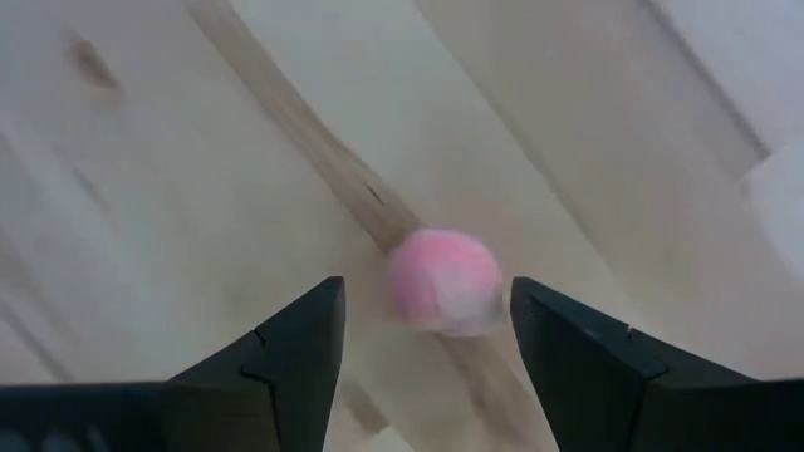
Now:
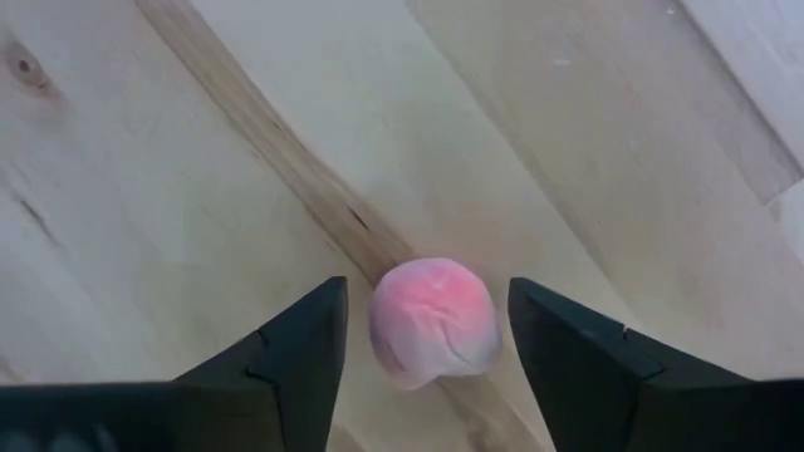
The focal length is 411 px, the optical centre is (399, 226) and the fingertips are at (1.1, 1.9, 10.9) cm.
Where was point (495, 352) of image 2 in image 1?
[494, 310]
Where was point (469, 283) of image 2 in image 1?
[476, 255]
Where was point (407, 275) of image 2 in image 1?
[418, 248]
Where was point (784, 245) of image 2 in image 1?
[754, 222]
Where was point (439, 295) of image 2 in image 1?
[448, 267]
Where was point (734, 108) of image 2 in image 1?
[707, 98]
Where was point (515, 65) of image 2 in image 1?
[514, 62]
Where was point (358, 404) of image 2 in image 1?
[370, 358]
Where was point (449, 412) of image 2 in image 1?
[451, 367]
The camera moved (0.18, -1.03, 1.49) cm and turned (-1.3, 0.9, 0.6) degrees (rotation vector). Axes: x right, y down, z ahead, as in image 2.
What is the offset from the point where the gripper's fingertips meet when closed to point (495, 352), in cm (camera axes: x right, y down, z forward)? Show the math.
In image 1: (494, 310)
Lens distortion: small
Corrected for the turn = (494, 310) rotated by (1.3, -0.9, -0.6) degrees = (488, 299)
Parallax in y = 299 − 352 = -53 px
Pixels from centre = 299 − 226 = 73 px
Depth = (focal length × move down − pixels from centre × move ahead) ÷ parallax = (411 × (-1.03) − 73 × 1.49) ÷ (-53) = (-423.33 − 108.77) ÷ (-53) = -532.1 ÷ (-53) = 10.0 cm
Right of the camera = (x − centre x) × depth ÷ focal length = (495 − 399) × 10.0 ÷ 411 = 2.3 cm
Down from the camera = (y − centre y) × depth ÷ focal length = (352 − 226) × 10.0 ÷ 411 = 3.1 cm
Offset = (right, down, depth) − fingertips = (2.3, 3.1, 10.0) − (1.1, 1.9, 10.9) = (1.2, 1.2, -0.9) cm
Between the fingers? yes
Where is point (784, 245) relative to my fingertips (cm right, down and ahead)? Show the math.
In image 1: (754, 222)
Lens distortion: small
Corrected for the turn = (754, 222) rotated by (1.3, -0.9, -0.6) degrees = (743, 209)
Parallax in x = 743 − 784 = -41 px
Pixels from centre = 743 − 399 = 344 px
Depth = (focal length × move right − pixels from centre × move ahead) ÷ parallax = (411 × 0.18 − 344 × 1.49) ÷ (-41) = (73.98 − 512.56) ÷ (-41) = -438.58 ÷ (-41) = 10.7 cm
Right of the camera ≈ 10.2 cm
Down from the camera ≈ 0.5 cm
Offset = (right, down, depth) − fingertips = (10.2, 0.5, 10.7) − (1.1, 1.9, 10.9) = (9.1, -1.4, -0.2) cm
Between the fingers? no
